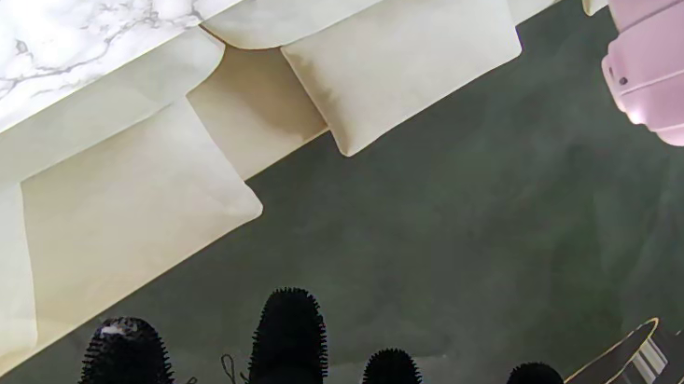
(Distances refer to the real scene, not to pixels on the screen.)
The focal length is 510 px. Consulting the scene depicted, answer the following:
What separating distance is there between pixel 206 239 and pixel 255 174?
0.09 metres

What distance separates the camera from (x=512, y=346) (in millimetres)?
697

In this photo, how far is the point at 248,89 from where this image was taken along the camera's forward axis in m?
0.61

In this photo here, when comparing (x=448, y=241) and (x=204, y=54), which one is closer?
(x=204, y=54)

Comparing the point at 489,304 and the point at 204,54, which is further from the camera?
the point at 489,304

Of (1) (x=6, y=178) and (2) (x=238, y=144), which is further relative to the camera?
(2) (x=238, y=144)

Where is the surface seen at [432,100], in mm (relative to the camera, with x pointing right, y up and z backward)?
(122, 120, -688)

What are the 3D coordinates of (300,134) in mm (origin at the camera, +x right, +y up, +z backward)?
(-48, 66, -625)

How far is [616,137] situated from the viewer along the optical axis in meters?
0.78

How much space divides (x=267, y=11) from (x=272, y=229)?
245 millimetres

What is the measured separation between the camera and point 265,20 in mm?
611

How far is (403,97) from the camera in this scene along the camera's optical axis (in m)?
0.67

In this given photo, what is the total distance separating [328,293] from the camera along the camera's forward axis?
609 millimetres

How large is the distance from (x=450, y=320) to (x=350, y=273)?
0.16 metres

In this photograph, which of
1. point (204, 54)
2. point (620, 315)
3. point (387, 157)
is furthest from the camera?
point (620, 315)

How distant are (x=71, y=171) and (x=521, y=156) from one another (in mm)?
564

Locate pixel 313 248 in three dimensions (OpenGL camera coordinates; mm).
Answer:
(-33, -69, -611)

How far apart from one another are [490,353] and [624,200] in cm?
32.7

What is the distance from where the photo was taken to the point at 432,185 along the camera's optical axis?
68.4 centimetres

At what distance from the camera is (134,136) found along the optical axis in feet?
1.85

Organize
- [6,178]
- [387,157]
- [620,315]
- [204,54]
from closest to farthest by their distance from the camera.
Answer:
[6,178] → [204,54] → [387,157] → [620,315]

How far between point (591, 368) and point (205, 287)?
1.800 ft

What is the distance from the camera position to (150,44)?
43.9 cm
